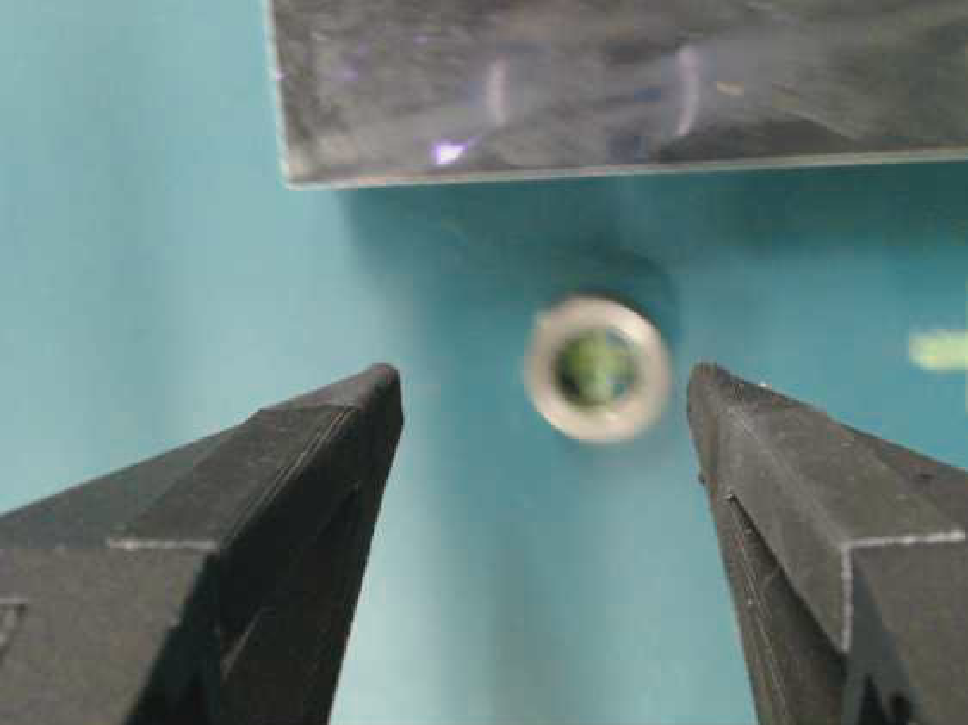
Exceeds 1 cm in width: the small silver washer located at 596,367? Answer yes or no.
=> Yes.
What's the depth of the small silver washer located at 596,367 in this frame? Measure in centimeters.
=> I'd say 20.5 cm.
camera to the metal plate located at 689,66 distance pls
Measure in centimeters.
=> Depth: 16.8 cm.
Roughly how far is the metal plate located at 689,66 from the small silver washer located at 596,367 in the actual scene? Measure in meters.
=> Estimated: 0.060 m.
